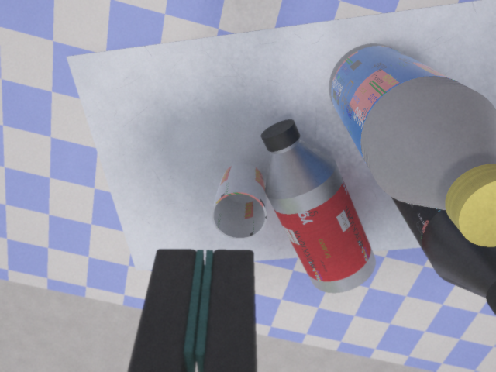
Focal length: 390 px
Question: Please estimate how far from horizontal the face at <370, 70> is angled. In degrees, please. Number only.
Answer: 90

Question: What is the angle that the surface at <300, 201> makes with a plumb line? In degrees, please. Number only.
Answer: 82

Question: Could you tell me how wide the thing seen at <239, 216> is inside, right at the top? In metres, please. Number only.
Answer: 0.043

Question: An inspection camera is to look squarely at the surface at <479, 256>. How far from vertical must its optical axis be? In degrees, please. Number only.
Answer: 63

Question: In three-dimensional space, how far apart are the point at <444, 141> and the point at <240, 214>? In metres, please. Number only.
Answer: 0.225

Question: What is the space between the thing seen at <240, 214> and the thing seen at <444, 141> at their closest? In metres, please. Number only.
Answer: 0.088

